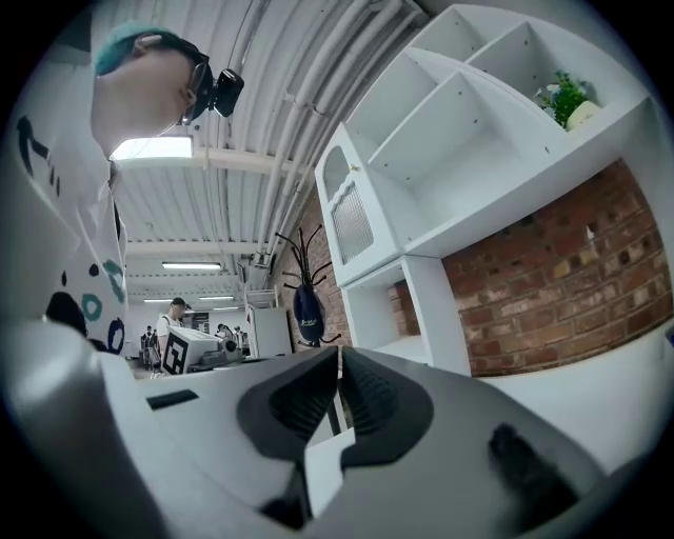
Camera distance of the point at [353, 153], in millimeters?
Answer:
491mm
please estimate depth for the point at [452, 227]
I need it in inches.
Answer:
10.7in
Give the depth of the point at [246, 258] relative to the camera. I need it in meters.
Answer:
3.636m
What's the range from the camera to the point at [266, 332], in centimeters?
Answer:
218.2cm
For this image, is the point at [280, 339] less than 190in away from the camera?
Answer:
Yes
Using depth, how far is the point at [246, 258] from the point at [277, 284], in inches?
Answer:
45.9in
